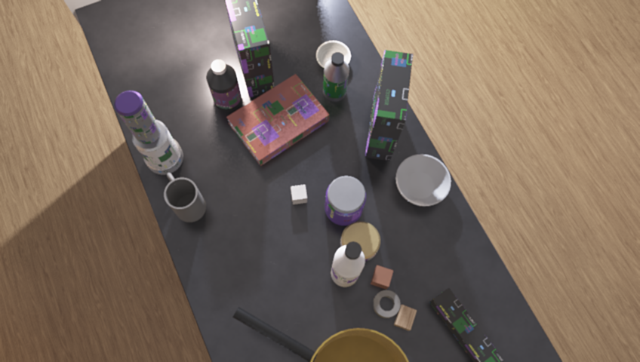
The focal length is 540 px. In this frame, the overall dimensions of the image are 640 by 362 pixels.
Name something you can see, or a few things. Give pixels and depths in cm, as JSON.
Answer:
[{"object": "block", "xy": [299, 194], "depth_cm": 119.3}, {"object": "can", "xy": [159, 149], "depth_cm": 111.1}, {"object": "mug", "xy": [183, 197], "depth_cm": 121.4}]

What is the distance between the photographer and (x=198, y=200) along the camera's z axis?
44.46 inches

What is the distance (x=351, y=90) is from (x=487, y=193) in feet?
2.95

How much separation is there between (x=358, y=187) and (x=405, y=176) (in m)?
0.16

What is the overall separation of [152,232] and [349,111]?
96.6 centimetres

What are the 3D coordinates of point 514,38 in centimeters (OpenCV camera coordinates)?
(80.6, -59.3, 222.2)

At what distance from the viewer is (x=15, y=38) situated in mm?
2166

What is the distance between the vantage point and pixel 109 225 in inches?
75.18

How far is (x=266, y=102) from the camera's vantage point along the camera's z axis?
1270mm

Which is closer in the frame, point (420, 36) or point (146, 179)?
point (146, 179)

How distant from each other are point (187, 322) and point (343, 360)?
86.3 centimetres

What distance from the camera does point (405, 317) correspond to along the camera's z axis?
1118 millimetres

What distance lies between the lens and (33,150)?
2001 mm

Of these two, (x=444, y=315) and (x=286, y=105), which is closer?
(x=444, y=315)

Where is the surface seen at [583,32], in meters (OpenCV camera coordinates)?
(1.102, -0.620, 2.239)

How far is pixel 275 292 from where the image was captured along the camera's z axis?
115.0cm

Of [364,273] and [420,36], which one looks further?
[420,36]

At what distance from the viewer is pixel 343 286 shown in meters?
1.15
